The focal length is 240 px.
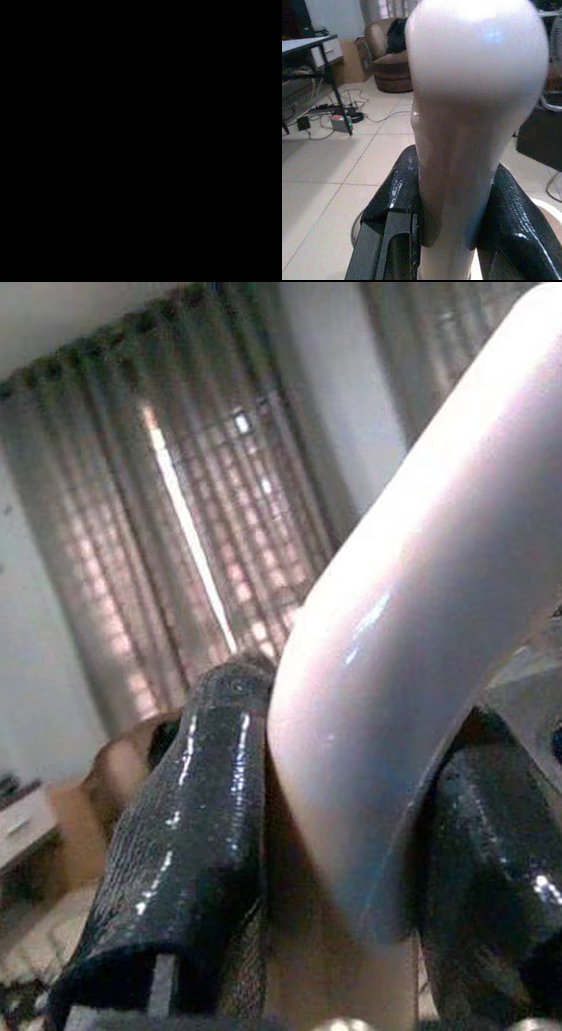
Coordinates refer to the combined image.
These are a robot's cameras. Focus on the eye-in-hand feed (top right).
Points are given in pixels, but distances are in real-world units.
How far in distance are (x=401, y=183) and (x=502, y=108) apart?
0.034 m

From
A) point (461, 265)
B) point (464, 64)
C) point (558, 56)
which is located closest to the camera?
point (464, 64)

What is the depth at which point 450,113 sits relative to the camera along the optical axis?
0.059 meters

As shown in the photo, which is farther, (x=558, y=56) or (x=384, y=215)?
(x=558, y=56)

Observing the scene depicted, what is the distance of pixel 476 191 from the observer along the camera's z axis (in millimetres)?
58

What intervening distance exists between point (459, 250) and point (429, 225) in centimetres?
1.6

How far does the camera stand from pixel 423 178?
0.198 ft

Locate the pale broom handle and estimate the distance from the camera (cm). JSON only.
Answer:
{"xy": [471, 116], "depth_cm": 5.8}

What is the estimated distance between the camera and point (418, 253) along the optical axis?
6.1cm

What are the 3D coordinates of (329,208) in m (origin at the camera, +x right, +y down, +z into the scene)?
(-0.421, 0.316, 1.084)

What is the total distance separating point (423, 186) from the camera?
62 mm

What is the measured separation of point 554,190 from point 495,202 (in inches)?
43.53

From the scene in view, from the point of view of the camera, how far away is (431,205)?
0.064m

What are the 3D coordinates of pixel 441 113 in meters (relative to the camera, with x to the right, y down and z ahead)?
(0.005, -0.007, 0.061)

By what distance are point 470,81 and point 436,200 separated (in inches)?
1.22

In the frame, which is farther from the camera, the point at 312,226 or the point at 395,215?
the point at 312,226

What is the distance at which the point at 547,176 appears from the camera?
108.6 centimetres

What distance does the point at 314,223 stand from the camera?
3.369ft
